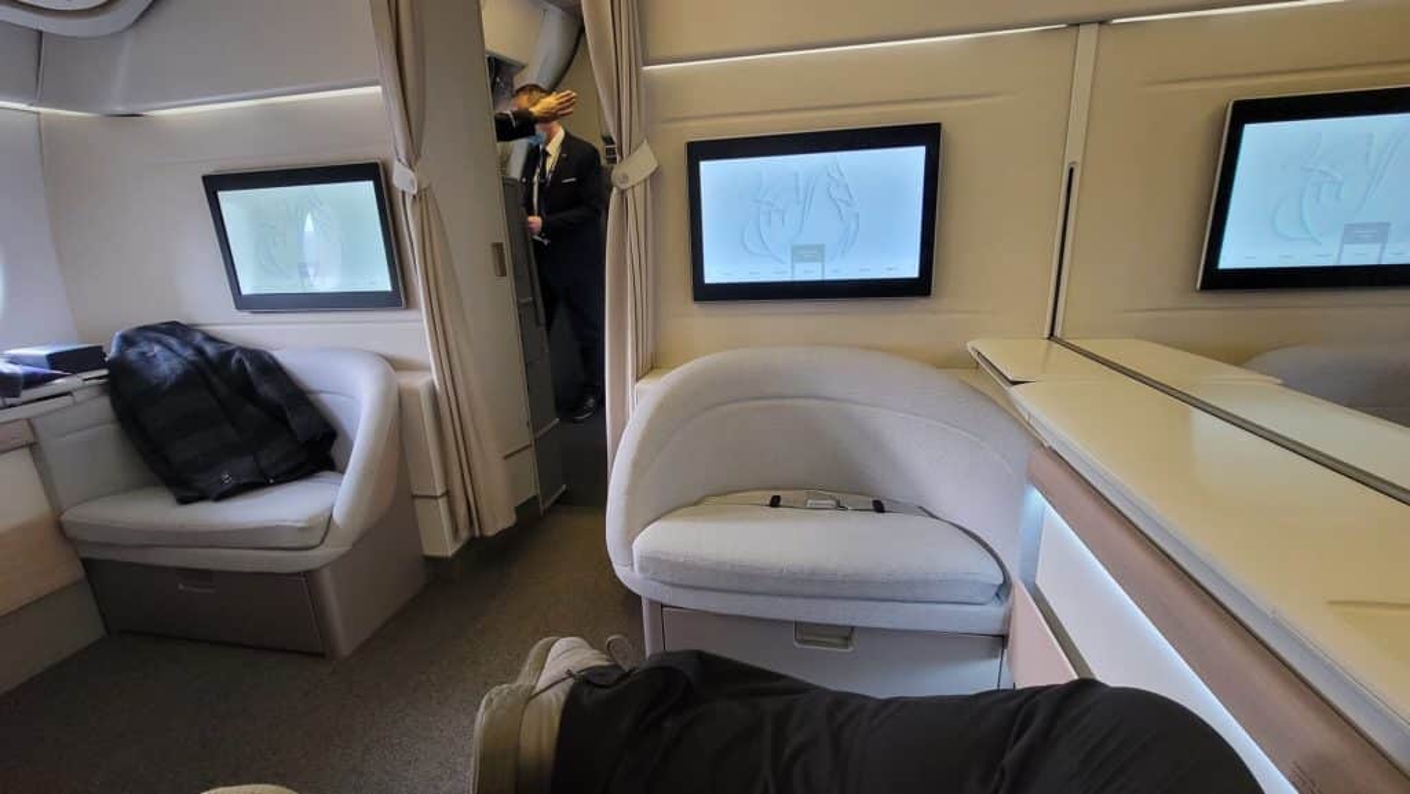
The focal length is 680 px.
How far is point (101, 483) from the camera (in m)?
1.495
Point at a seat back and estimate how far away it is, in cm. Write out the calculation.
Position in the image: (824, 441)
Endpoints: (629, 432), (1026, 453)
Size in pixels = sqrt((1026 - 629)^2 + (453 - 432)^2) = 398 px
Physical size: about 77.2 cm
Depth = focal length * physical size / size in pixels = 680 * 77.2 / 398 = 131.9 cm
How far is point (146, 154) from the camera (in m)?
1.708
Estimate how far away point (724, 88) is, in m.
1.452
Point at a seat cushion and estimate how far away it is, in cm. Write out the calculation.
Position in the image: (818, 555)
Endpoints: (635, 544), (1001, 569)
Size in pixels = sqrt((1001 - 635)^2 + (569 - 544)^2) = 367 px
Physical size: about 62.0 cm
Depth = focal length * physical size / size in pixels = 680 * 62.0 / 367 = 114.9 cm
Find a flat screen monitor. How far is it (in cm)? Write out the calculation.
Position in the image: (815, 215)
Endpoints: (691, 226), (934, 201)
Size in pixels = sqrt((934 - 691)^2 + (226 - 201)^2) = 244 px
Physical size: about 51.6 cm
Depth = focal length * physical size / size in pixels = 680 * 51.6 / 244 = 143.8 cm
